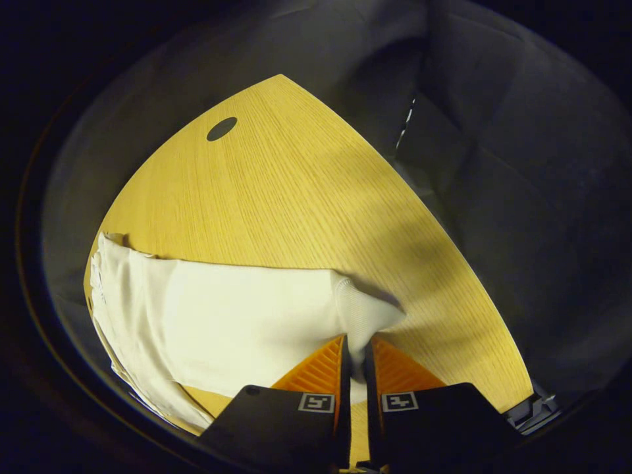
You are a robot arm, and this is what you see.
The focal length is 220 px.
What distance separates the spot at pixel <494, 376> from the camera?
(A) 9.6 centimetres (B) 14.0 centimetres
A
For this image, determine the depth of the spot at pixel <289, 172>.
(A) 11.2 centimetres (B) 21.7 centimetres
B
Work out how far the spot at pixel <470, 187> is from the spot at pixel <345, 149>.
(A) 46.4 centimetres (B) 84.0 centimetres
A
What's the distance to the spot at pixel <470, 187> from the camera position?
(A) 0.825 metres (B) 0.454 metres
B
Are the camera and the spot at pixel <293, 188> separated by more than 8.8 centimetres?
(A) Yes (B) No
A
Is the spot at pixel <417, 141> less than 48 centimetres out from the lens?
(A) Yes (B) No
B
